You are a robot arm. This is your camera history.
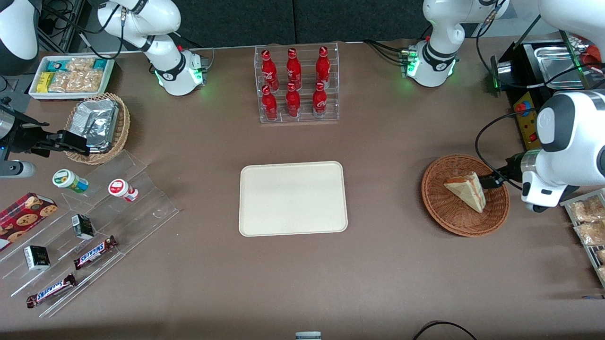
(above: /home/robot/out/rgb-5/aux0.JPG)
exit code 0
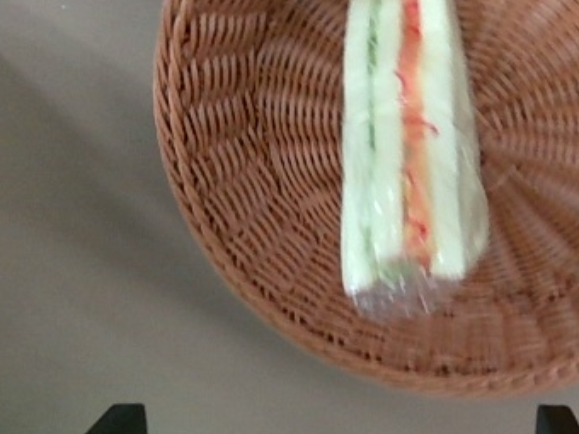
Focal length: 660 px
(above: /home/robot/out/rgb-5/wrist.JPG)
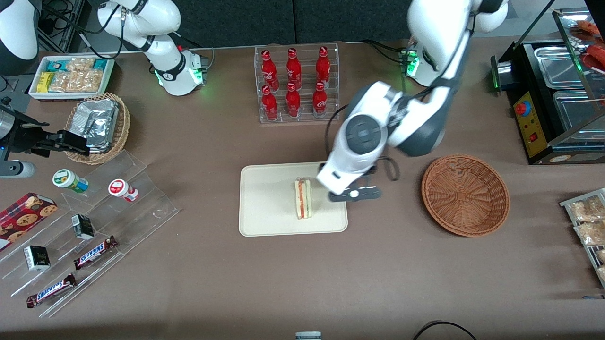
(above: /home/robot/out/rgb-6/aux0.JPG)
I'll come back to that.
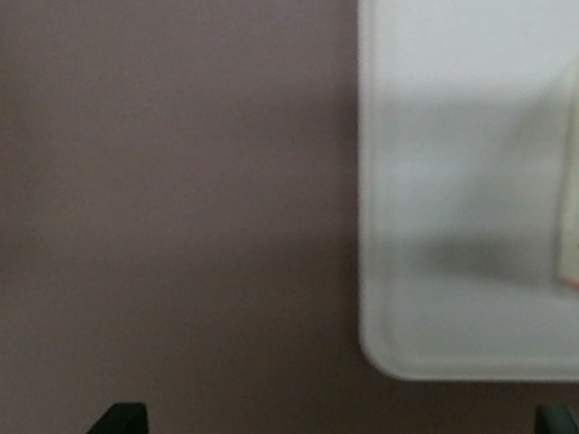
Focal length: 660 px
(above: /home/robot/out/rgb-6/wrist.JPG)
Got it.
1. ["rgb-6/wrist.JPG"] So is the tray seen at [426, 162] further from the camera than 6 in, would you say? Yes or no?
yes
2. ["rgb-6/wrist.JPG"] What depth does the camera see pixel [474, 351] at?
16.4 in
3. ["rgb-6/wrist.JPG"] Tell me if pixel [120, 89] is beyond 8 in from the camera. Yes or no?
yes
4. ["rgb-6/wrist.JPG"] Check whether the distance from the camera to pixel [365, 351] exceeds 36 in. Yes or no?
no
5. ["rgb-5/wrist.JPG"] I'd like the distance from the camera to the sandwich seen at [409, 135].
10.5 in
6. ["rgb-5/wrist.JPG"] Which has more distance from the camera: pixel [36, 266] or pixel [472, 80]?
pixel [36, 266]
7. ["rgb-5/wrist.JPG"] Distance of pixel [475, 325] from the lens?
14.5 in
